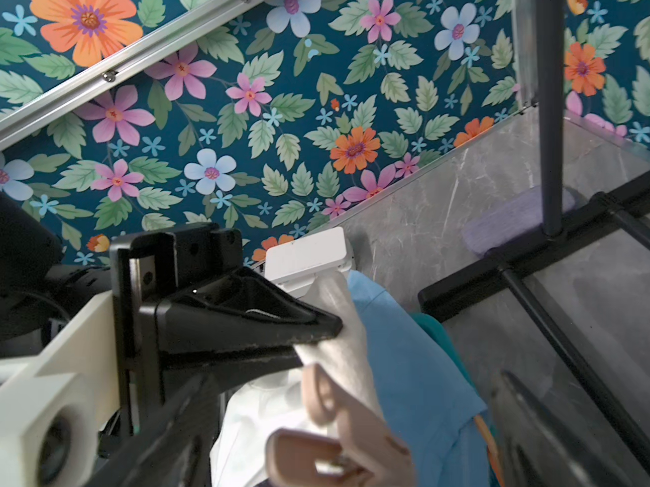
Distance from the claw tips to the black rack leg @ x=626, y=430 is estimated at 14.2 inches.
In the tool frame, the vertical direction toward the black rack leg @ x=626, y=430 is down.
